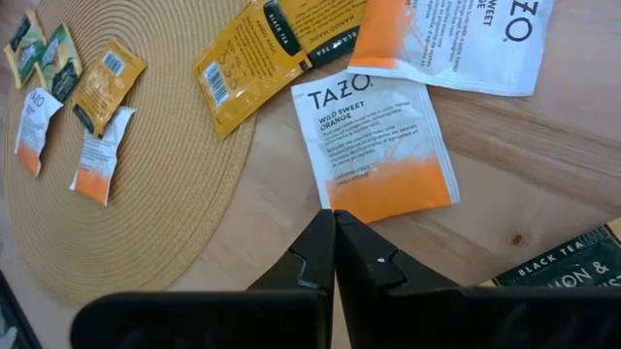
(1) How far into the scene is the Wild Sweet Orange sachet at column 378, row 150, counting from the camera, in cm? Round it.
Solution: 15cm or so.
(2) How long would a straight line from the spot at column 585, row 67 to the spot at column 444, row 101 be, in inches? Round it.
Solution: I'd say 2in.
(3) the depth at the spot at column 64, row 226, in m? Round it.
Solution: The depth is 0.29m.
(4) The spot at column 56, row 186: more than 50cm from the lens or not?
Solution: no
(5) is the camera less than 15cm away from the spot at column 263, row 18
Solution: no
